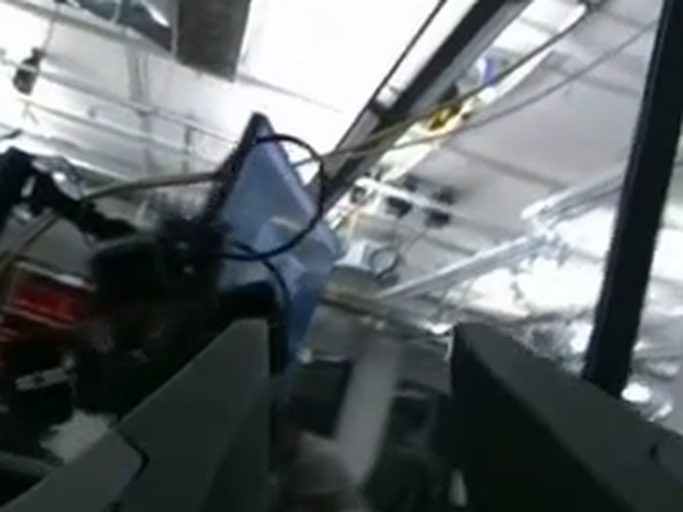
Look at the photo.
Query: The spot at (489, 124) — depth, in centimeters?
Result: About 420 cm
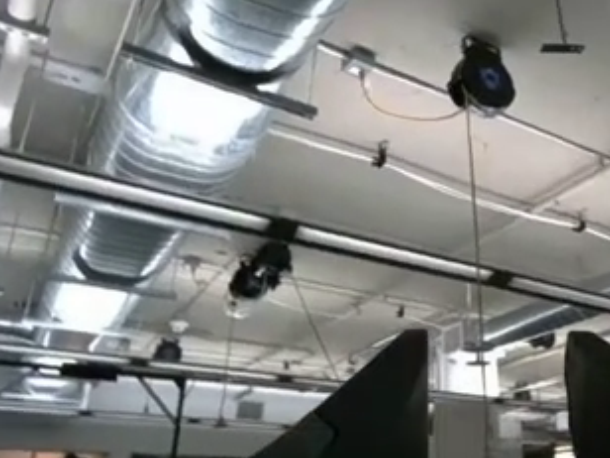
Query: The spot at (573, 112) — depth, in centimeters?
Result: About 282 cm
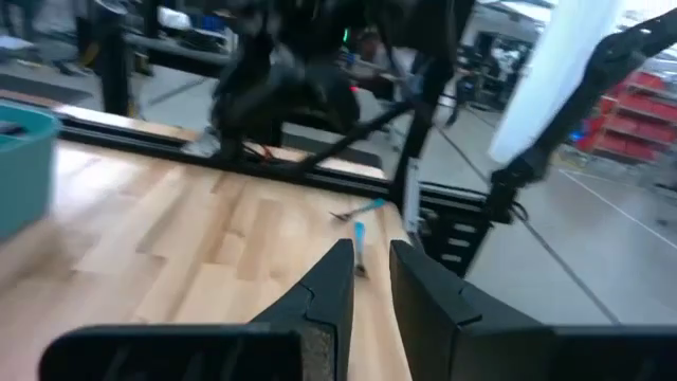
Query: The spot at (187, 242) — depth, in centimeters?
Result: About 47 cm
